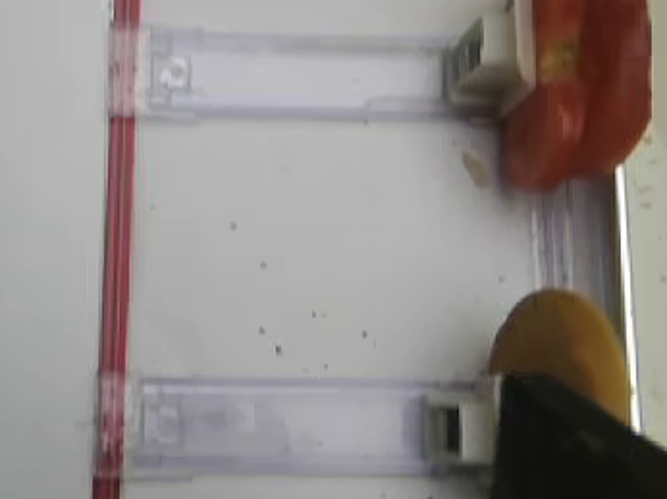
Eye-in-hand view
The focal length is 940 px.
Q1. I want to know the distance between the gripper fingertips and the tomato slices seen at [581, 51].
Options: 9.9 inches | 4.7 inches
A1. 9.9 inches

